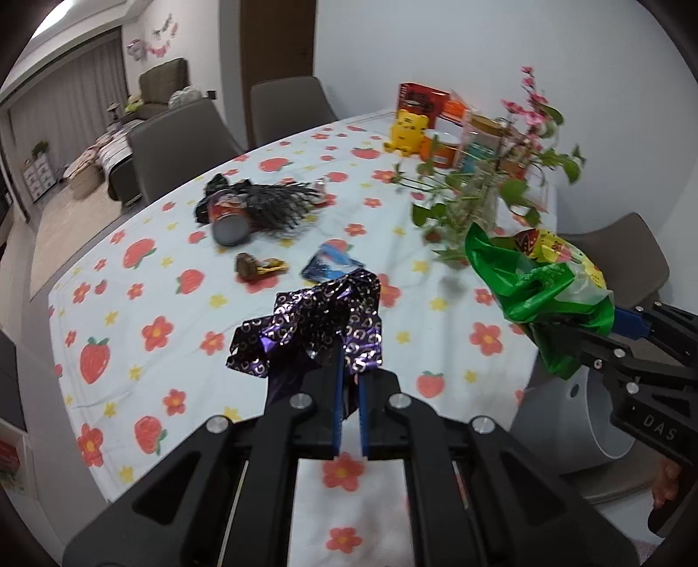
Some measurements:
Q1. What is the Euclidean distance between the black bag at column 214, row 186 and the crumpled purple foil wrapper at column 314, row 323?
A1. 17.9 inches

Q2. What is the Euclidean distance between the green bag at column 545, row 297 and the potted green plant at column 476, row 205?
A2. 13.3 inches

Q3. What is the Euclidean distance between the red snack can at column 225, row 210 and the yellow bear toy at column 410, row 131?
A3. 21.1 inches

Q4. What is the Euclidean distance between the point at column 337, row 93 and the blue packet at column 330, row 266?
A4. 45.6 inches

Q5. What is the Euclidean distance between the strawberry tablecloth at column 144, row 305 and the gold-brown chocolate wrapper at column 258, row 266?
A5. 7.8 inches

